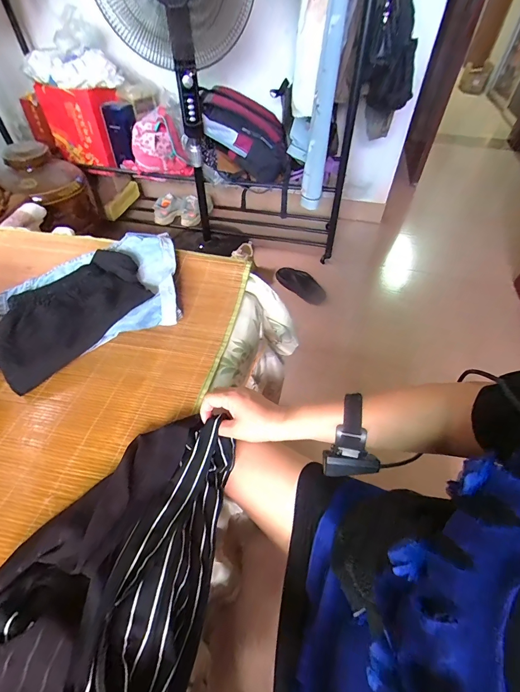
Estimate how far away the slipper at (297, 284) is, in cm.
146.3
